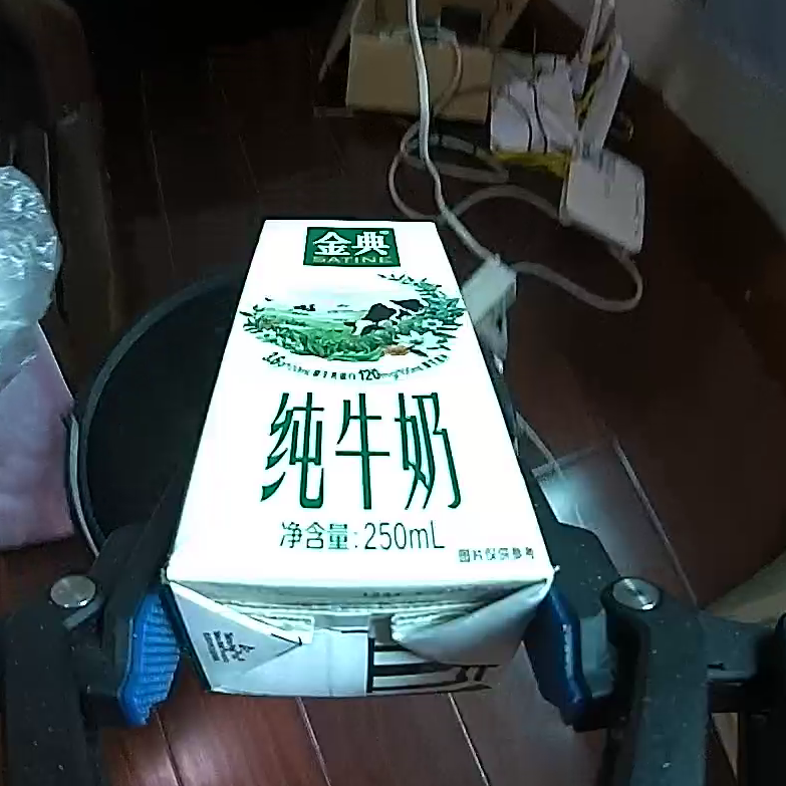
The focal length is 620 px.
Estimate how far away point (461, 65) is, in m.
0.764
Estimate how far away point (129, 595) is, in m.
0.074
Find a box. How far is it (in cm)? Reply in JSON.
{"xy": [356, 538], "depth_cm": 8.4}
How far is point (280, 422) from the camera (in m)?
0.103
